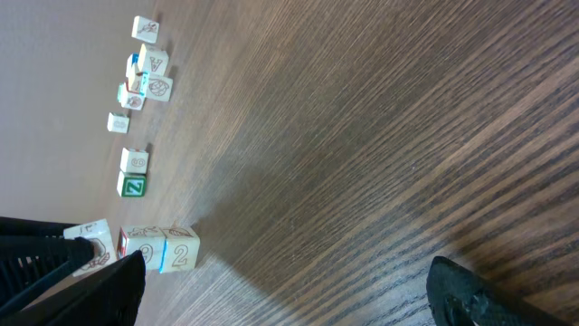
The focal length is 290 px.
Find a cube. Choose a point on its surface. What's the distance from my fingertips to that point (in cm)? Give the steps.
Where the fingertips would meet: at (285, 270), depth ≈ 9.5 cm
Cube: at (146, 27), depth ≈ 43.8 cm
Ahead = object depth - fingertip depth = 43.8 - 9.5 = 34.3 cm
Right of the fingertips ≈ -21.1 cm
Down from the fingertips ≈ -23.8 cm
Straight-line distance = √(ahead² + right² + down²) = √(34.3² + (-21.1)² + (-23.8)²) = 46.8 cm
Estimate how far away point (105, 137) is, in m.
0.647
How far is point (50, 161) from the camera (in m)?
0.640
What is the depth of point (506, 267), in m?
0.093
